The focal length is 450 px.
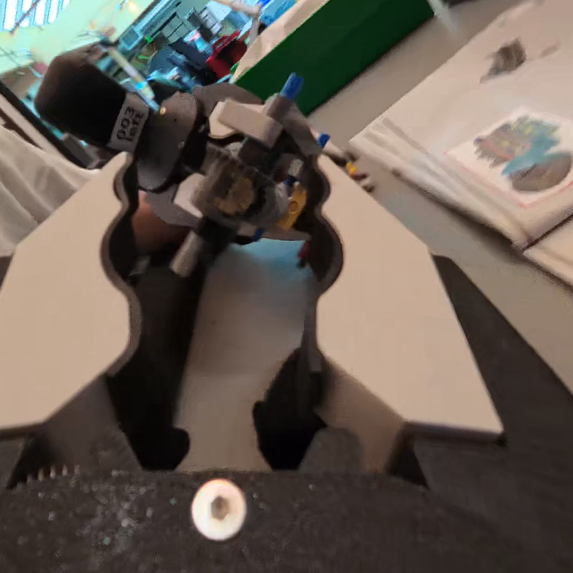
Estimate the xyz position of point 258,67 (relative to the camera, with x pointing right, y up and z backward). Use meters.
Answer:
(-0.037, 0.288, -0.538)

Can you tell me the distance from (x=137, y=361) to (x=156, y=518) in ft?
0.092

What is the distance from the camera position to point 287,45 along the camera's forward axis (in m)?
0.526

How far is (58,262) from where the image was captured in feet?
0.278

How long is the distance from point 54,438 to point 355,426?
0.044 metres

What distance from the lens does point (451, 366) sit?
0.253ft

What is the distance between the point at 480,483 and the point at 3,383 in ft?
0.219

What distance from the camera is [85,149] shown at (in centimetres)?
95.7

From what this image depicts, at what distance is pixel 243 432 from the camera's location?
0.266 meters

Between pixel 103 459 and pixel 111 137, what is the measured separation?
0.263 metres

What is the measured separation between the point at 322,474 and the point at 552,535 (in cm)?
2.6

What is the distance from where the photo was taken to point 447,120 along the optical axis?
338 mm

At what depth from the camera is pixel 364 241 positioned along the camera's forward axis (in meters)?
0.098

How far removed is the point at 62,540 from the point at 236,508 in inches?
0.74

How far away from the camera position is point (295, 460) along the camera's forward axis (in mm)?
228

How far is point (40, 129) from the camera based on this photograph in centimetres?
83.4

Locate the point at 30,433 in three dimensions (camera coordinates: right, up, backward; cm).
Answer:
(-3.6, -2.0, -6.2)

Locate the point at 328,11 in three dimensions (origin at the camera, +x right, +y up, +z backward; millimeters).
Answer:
(52, 342, -508)
